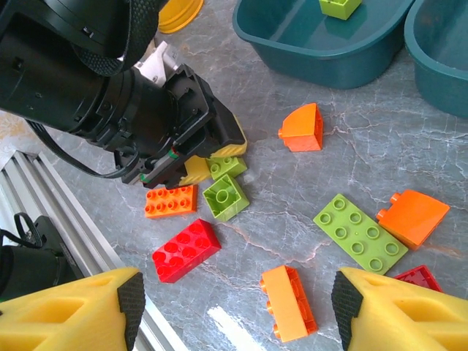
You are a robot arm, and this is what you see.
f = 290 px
| required jaw opening for the green plate at pixel 356,233 | 3 centimetres |
| which farther the upturned green square at pixel 226,197 or the green plate at pixel 356,233 | The upturned green square |
| est. distance the red brick at pixel 186,248 to the orange brick at pixel 289,303 | 11 centimetres |
| estimated depth of the orange brick at pixel 289,303 | 20 centimetres |
| dist the upturned green square at pixel 226,197 to the green plate at pixel 356,233 | 12 centimetres |
